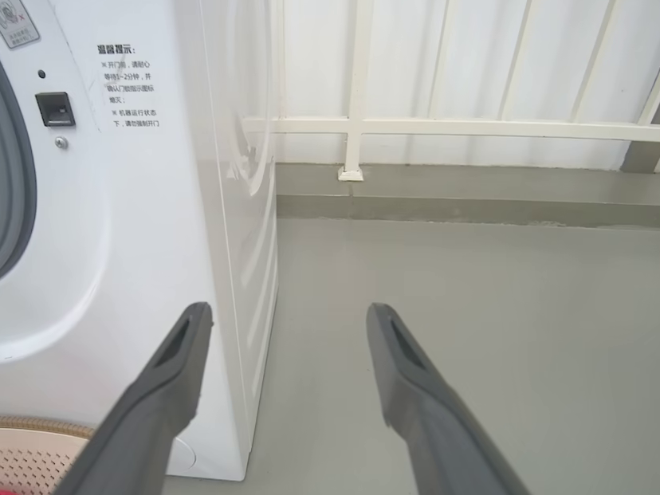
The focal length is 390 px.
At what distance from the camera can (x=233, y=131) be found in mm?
363

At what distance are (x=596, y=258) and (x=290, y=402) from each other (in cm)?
86.2

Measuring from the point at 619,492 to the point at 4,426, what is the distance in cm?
79.0

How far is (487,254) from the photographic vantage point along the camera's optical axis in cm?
104.1

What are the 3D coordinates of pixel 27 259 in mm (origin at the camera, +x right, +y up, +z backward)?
(-269, -9, -314)

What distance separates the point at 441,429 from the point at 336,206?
111.9cm

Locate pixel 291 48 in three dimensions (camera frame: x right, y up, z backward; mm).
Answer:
(-116, 573, -1169)

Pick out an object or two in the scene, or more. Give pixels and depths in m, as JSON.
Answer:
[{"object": "white railing", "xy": [484, 127], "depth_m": 1.219}]

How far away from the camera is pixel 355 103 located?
1.186 m

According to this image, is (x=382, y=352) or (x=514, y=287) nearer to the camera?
(x=382, y=352)

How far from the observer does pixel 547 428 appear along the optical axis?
2.009 feet

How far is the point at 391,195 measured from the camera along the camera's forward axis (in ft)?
3.862

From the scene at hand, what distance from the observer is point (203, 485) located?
485 mm

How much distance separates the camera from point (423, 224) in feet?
3.872

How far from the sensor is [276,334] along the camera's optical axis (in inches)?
29.40

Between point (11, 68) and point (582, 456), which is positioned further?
point (582, 456)

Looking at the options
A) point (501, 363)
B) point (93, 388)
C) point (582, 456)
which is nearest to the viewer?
point (93, 388)

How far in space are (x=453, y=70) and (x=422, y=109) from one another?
12.6 cm
